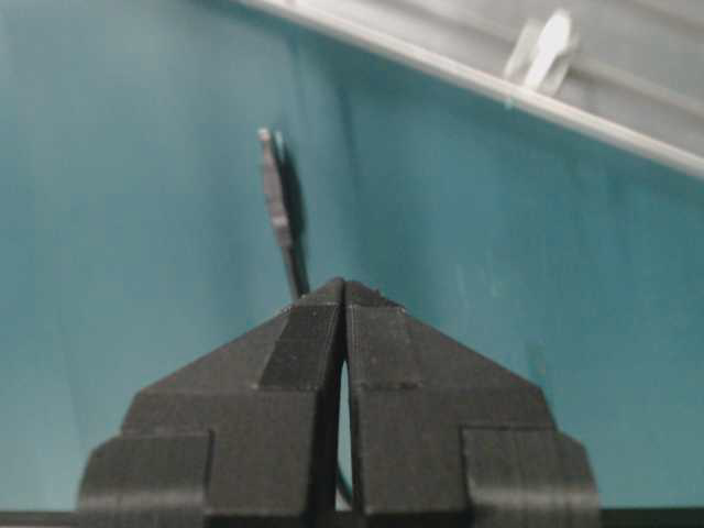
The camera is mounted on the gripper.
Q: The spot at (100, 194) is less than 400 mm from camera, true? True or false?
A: True
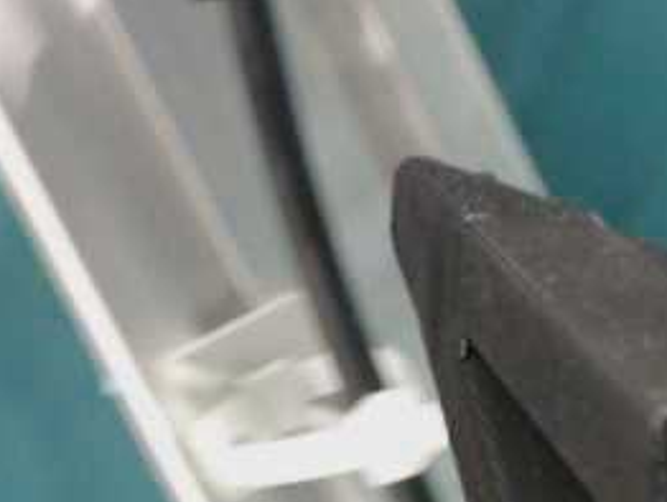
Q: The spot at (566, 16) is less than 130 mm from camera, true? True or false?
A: False
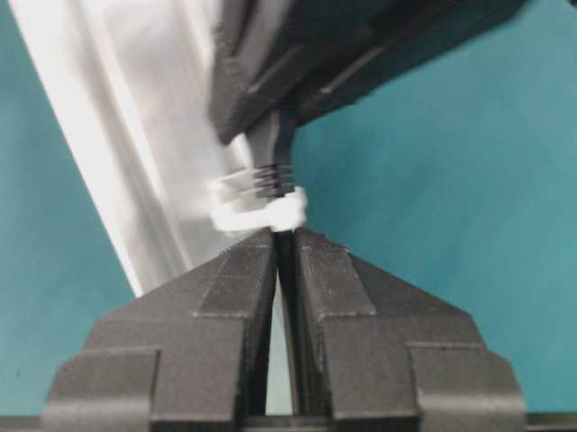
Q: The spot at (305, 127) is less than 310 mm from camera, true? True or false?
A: True
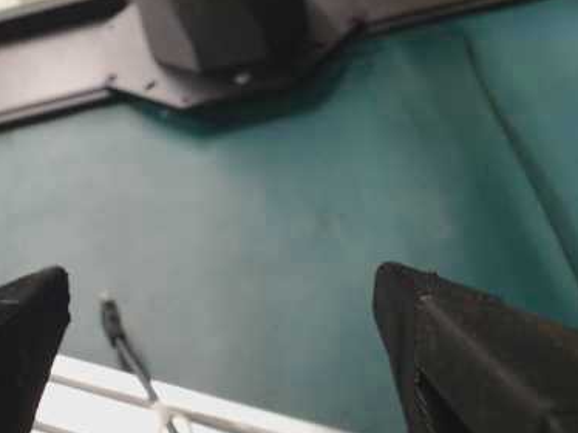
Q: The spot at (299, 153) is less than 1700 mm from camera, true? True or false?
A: True
